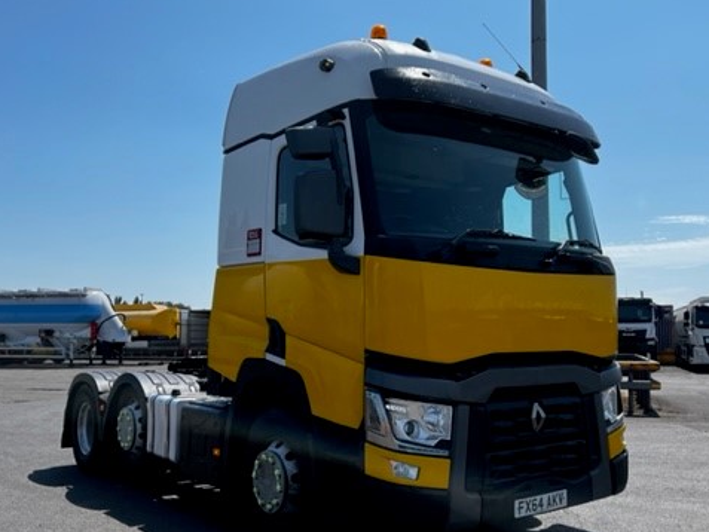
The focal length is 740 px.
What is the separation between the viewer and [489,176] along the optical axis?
16.9 feet

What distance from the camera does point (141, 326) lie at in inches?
1273

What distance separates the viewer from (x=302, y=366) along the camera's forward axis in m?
4.89

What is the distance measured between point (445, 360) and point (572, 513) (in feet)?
10.4

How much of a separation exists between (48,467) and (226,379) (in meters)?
4.28

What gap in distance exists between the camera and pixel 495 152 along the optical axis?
5174 mm

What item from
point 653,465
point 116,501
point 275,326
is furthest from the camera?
point 653,465

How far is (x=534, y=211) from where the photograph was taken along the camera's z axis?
17.4 ft

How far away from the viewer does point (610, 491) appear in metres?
4.89

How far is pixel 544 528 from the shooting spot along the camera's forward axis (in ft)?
19.8

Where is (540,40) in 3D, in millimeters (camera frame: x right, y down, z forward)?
(2734, -3309, 11012)

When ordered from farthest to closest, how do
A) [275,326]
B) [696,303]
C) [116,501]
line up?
[696,303]
[116,501]
[275,326]

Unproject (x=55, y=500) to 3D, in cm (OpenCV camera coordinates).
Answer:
(-291, 228, 704)

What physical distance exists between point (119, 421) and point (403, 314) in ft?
15.7

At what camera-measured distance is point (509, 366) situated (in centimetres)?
450

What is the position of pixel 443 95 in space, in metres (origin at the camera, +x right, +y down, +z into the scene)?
(0.58, -1.10, 4.82)

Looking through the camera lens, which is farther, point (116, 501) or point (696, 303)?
point (696, 303)

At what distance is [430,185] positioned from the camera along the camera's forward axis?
4818 millimetres

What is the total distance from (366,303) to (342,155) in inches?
38.9

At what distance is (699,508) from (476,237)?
4.19 m

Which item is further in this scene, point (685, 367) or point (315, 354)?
point (685, 367)

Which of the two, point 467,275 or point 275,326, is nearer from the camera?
point 467,275

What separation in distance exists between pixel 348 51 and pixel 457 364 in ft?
7.47
